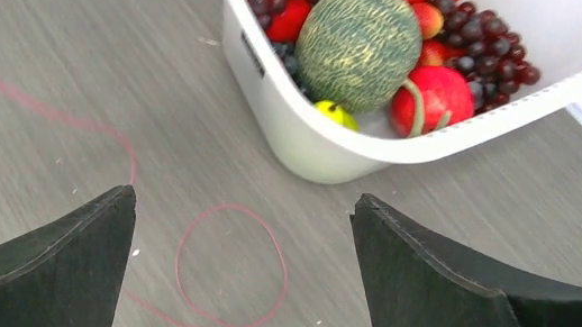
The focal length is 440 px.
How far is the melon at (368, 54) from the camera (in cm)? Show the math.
Real size ≈ 10.5 cm
Edges: (309, 14), (404, 79)
Size in the image = √((404 − 309)² + (79 − 14)²) = 115 px
Depth = focal length × real size / size in the image = 440 × 10.5 / 115 = 40.2 cm
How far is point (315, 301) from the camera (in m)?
0.395
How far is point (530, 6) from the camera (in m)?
0.457
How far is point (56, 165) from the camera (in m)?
0.407
